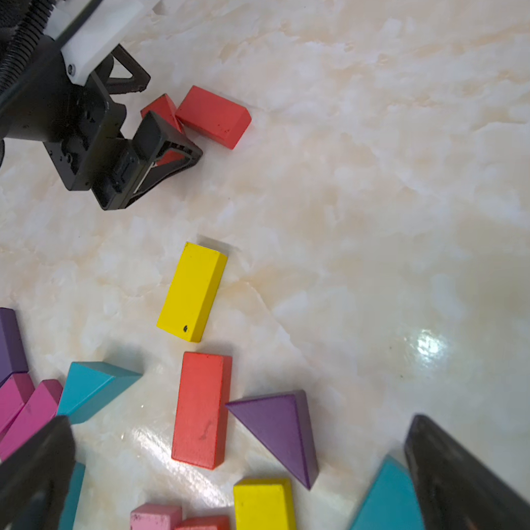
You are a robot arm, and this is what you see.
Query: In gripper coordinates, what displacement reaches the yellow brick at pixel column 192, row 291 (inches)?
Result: left 1.3 inches, down 1.7 inches and forward 5.3 inches
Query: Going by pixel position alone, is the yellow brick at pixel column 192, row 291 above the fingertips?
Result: yep
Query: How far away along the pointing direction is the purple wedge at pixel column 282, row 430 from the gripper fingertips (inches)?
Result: 2.2 inches
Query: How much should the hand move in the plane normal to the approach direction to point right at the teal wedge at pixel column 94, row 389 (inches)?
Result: left 3.9 inches and down 3.7 inches
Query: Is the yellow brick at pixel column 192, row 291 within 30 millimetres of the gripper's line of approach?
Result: nope
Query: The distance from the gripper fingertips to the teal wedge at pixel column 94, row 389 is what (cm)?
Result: 17.0 centimetres
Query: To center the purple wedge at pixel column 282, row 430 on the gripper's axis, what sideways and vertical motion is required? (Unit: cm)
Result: right 2.1 centimetres and down 7.1 centimetres
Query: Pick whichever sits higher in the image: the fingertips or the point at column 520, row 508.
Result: the fingertips
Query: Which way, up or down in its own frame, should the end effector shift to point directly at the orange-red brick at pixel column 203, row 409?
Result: down
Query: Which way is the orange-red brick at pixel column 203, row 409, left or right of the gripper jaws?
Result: left
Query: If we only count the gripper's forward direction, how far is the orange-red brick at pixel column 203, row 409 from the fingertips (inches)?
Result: 3.2 inches
